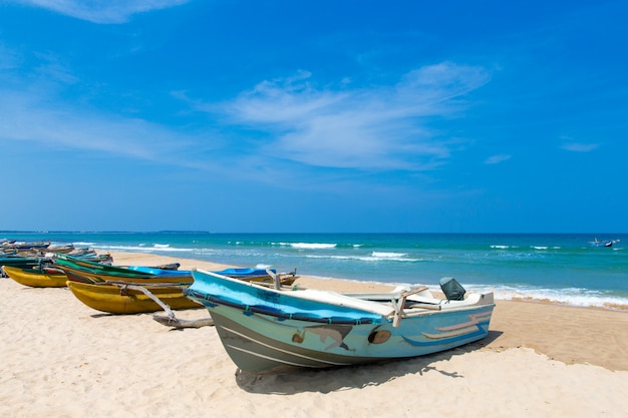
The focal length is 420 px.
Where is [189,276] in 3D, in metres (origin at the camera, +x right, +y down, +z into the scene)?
(-3.42, 1.84, 11.52)

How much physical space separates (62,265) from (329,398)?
10630mm

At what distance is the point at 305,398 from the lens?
532 centimetres

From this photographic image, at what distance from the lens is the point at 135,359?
6992 mm

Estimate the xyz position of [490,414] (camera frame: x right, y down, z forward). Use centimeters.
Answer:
(209, 244, 500)

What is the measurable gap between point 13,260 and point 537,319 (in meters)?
19.3

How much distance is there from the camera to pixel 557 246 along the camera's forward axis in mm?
58750

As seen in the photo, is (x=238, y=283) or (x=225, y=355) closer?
(x=238, y=283)

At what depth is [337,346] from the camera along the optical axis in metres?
5.67

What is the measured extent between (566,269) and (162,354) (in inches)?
1008

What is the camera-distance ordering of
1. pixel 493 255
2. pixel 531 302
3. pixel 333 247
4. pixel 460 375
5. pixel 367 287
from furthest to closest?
1. pixel 333 247
2. pixel 493 255
3. pixel 367 287
4. pixel 531 302
5. pixel 460 375

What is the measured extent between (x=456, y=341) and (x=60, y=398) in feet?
20.1

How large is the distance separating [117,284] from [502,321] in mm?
9449

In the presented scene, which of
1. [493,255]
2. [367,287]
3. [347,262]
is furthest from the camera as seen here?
[493,255]

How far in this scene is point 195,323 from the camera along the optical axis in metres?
8.84

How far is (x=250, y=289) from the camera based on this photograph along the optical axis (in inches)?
206

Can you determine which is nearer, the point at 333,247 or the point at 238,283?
the point at 238,283

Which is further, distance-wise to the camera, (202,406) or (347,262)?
(347,262)

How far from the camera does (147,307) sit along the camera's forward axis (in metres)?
10.5

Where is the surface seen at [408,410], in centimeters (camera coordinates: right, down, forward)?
(115, 244, 509)

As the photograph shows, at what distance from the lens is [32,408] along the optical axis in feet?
16.5

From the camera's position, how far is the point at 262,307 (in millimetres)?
5129

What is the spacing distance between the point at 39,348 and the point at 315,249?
151 ft
